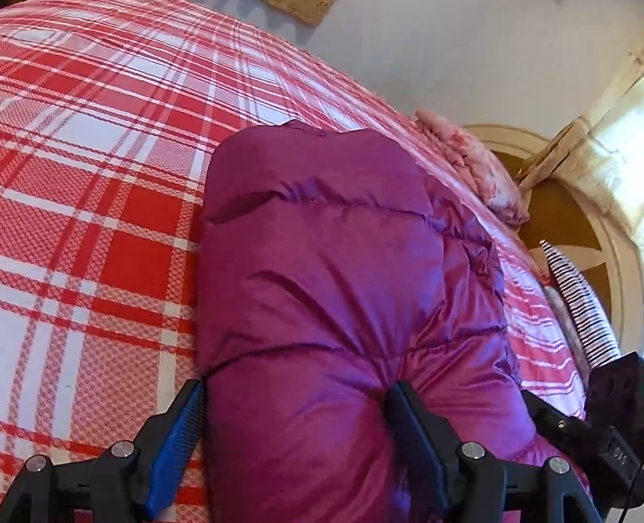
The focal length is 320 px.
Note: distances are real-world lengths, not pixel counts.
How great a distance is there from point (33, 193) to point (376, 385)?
7.63 inches

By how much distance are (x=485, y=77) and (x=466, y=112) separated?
0.335 m

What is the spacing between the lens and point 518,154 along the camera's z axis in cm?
145.0

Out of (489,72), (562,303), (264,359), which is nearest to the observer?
(264,359)

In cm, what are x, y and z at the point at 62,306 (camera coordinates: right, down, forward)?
(-10.6, 1.5, 10.2)

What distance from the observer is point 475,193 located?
111.9 cm

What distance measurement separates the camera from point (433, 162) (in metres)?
0.909

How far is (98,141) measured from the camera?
0.567ft

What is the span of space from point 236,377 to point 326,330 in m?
0.036

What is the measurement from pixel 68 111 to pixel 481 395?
0.312m

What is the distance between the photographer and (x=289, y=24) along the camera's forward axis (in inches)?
64.47

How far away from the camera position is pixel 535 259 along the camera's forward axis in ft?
4.187

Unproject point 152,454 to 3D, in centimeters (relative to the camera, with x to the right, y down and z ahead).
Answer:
(-4.3, 4.9, 6.5)

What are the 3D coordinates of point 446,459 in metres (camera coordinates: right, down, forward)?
(0.034, 0.051, 0.070)

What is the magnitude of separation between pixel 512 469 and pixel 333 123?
511 millimetres

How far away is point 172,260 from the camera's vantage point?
153mm

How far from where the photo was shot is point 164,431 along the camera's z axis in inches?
2.99

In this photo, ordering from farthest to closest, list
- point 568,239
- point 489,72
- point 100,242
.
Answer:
point 489,72, point 568,239, point 100,242

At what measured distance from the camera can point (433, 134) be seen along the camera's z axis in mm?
1265

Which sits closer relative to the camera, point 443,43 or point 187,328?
point 187,328

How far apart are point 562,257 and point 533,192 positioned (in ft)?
1.967

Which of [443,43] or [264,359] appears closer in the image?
[264,359]

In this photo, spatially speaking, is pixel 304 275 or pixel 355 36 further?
pixel 355 36
